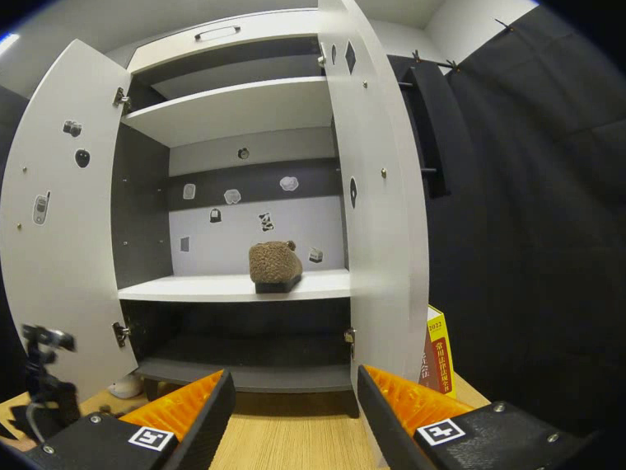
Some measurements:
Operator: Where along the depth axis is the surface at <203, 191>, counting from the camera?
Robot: Its depth is about 69.5 centimeters.
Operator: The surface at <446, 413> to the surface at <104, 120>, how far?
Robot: It's about 67.9 centimeters.
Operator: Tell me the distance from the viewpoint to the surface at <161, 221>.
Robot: The surface at <161, 221> sits about 64.9 centimeters away.
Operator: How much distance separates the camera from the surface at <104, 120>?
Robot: The depth is 36.8 centimeters.
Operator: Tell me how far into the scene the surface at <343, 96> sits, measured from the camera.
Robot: 30.1 centimeters or so.
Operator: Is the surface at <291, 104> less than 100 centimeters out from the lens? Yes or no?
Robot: Yes
